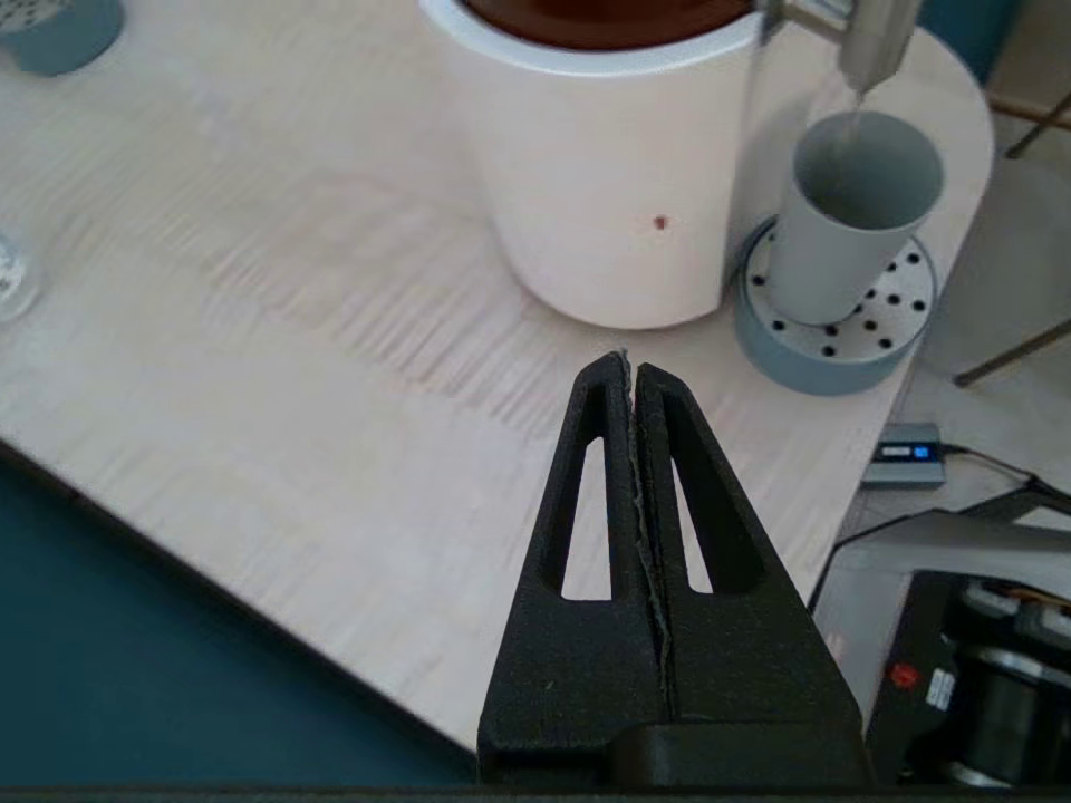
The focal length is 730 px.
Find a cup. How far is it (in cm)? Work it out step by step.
Location: (866, 176)
Opposite edges: (770, 296), (907, 123)
Apparent size = sqrt((907 - 770)^2 + (296 - 123)^2) = 221 px
True size ≈ 11.5 cm
Depth = focal length * true size / apparent size = 730 * 11.5 / 221 = 38.0 cm
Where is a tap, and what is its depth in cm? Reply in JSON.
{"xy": [881, 42], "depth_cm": 28.4}
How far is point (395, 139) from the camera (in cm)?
61.7
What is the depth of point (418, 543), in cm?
47.8
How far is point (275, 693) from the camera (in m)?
0.73
